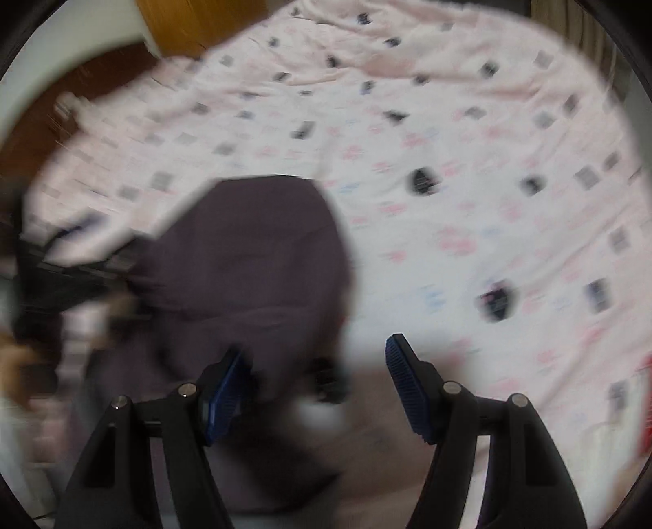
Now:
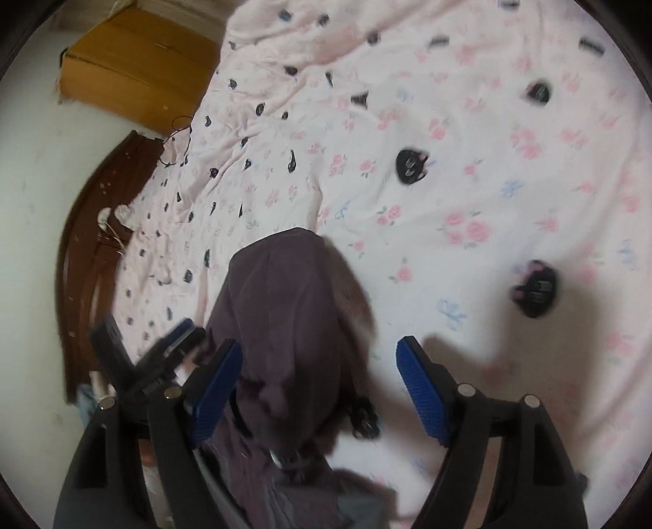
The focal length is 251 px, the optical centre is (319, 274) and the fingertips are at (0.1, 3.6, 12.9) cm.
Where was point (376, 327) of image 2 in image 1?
[359, 292]
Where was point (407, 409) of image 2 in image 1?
[378, 375]
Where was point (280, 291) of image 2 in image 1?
[271, 227]
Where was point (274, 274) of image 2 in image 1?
[266, 211]
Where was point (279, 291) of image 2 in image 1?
[269, 227]
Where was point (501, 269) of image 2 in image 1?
[473, 280]
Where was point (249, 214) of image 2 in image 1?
[235, 157]
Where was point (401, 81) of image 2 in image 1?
[435, 123]
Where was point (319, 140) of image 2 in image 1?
[337, 127]
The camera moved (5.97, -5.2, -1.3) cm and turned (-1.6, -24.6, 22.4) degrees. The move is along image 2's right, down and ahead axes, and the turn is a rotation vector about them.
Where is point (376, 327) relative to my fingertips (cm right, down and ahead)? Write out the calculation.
Match in image 1: (359, 292)
Lens distortion: small
Without the rotation = (359, 292) rotated by (1.6, 24.6, -22.4) degrees = (486, 244)
Disparity in x = 486 − 376 = 110 px
Pixels from centre = 486 − 319 = 167 px
Depth = (focal length × move right − pixels from centre × move ahead) / disparity = (251 × 5.97 − 167 × (-1.3)) / 110 = (1498.47 − (-217.1)) / 110 = 1715.57 / 110 = 15.6 cm
Right of the camera ≈ 3.7 cm
Down from the camera ≈ 3.4 cm
From the fingertips = (right, down, depth) − fingertips = (3.7, 3.4, 15.6) − (0.1, 3.6, 12.9) = (3.6, -0.2, 2.7) cm
Is that point where the fingertips would close? no
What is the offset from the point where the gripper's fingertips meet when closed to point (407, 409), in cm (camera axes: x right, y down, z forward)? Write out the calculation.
Match in image 1: (378, 375)
Lens distortion: significant, but it mostly cancels in the depth
Without the rotation = (378, 375) rotated by (1.6, 24.6, -22.4) degrees = (556, 331)
Disparity in x = 556 − 407 = 149 px
Pixels from centre = 556 − 319 = 237 px
Depth = (focal length × move right − pixels from centre × move ahead) / disparity = (251 × 5.97 − 237 × (-1.3)) / 149 = (1498.47 − (-308.1)) / 149 = 1806.57 / 149 = 12.1 cm
Right of the camera ≈ 5.0 cm
Down from the camera ≈ 7.7 cm
From the fingertips = (right, down, depth) − fingertips = (5.0, 7.7, 12.1) − (0.1, 3.6, 12.9) = (4.9, 4.1, -0.8) cm
Is that point where the fingertips would close? no
